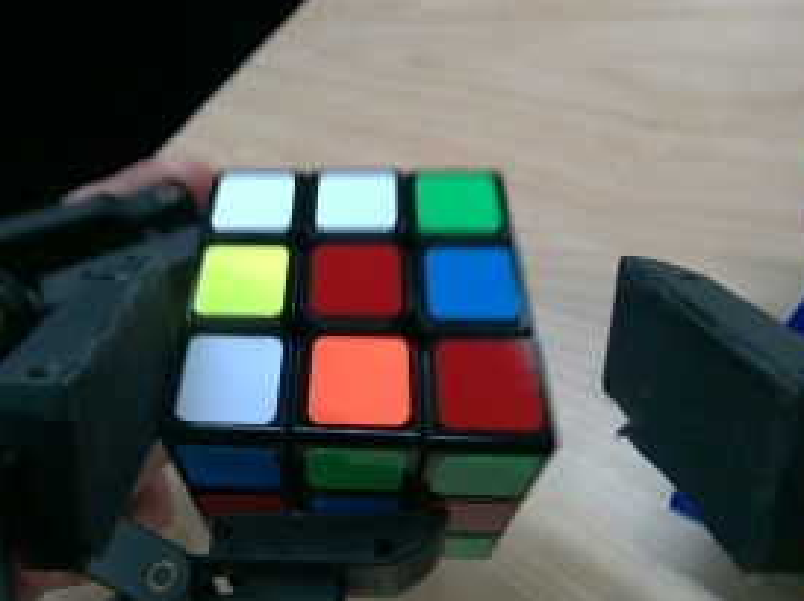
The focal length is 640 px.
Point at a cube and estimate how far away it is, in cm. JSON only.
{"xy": [363, 408], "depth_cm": 10.2}
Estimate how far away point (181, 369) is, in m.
0.10
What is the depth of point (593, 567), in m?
0.18
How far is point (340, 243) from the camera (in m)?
0.12
